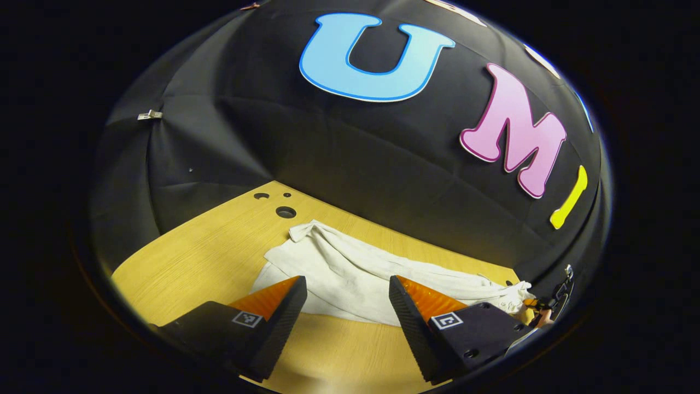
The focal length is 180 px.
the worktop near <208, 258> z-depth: 0.222 metres.
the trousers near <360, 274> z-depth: 0.314 metres.
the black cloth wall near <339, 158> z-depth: 0.408 metres.
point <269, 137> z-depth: 0.416 metres.
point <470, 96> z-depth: 0.226 metres.
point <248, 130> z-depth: 0.413 metres.
